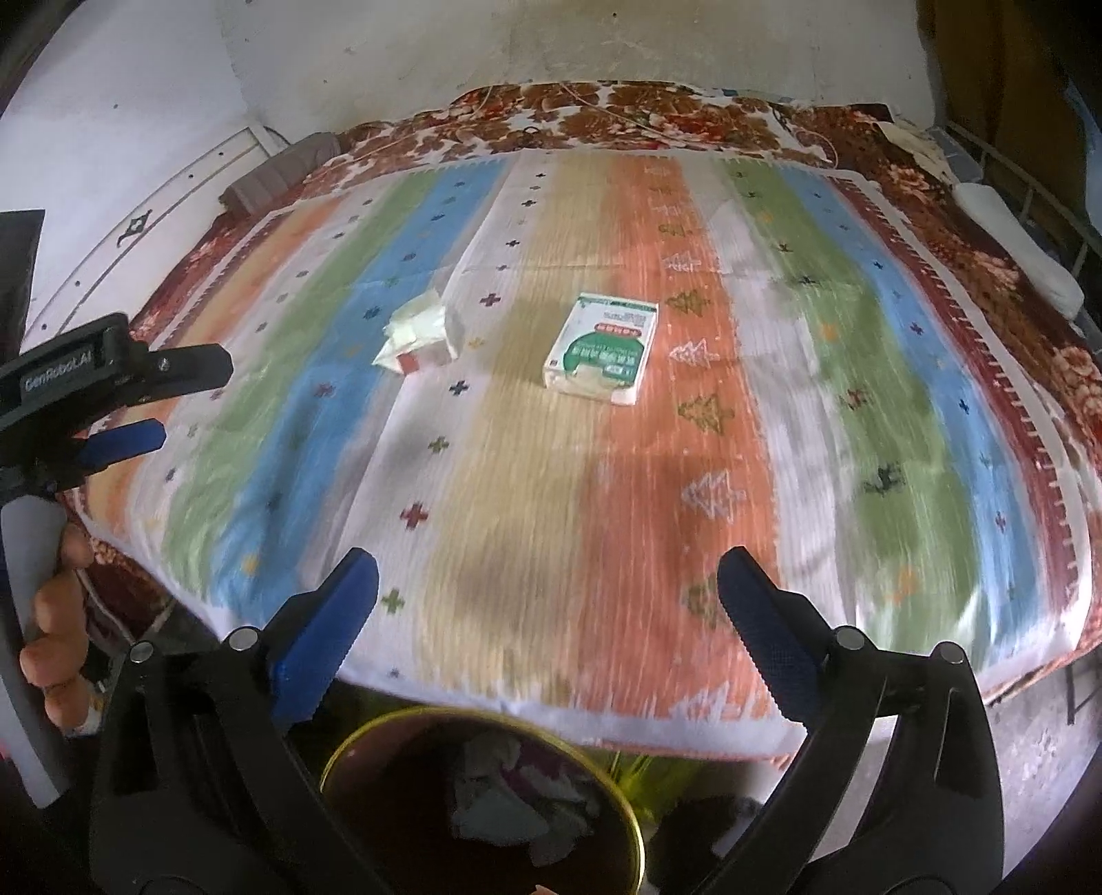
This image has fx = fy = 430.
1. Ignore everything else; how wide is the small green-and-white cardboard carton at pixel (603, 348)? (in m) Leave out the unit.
0.073
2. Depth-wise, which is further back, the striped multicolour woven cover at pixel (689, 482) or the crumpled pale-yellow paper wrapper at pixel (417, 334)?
crumpled pale-yellow paper wrapper
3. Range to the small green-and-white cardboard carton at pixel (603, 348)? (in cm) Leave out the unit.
31.6
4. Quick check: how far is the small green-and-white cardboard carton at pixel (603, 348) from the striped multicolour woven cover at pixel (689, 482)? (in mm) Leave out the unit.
120
